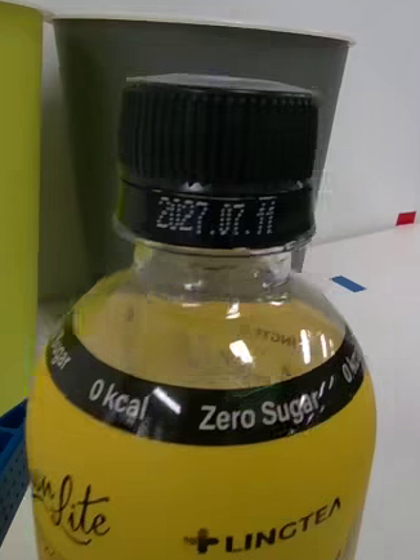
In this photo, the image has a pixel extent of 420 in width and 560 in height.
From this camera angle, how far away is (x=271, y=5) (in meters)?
0.46

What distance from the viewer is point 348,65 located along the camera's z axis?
21.19 inches

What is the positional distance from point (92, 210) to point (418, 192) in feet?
1.64

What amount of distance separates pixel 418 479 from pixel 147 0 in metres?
0.40

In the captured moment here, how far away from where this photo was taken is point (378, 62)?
0.55 meters

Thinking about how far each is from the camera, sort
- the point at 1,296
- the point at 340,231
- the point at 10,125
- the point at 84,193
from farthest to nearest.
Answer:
the point at 340,231, the point at 84,193, the point at 1,296, the point at 10,125

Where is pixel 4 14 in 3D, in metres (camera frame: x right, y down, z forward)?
(-0.084, -0.109, 0.208)

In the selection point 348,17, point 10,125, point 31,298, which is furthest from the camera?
point 348,17

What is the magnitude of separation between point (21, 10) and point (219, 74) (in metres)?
0.10

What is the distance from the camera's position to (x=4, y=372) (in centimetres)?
28.1

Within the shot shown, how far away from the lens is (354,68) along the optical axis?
0.54m

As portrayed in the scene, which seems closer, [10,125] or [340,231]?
[10,125]

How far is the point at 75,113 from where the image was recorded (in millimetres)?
312

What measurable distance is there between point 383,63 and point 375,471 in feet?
1.52

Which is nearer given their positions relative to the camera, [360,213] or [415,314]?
[415,314]

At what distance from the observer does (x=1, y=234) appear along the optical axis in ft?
0.82

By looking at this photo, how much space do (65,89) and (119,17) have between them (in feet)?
0.24

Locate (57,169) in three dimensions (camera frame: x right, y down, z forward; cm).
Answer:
(-11.8, -8.7, 40.0)

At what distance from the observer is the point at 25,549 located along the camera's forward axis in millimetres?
238

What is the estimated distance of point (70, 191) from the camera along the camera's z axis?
1.351 ft

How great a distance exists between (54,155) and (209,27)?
7.52 inches

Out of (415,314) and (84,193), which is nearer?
(84,193)

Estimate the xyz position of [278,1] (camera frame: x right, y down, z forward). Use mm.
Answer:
(66, -266, 466)
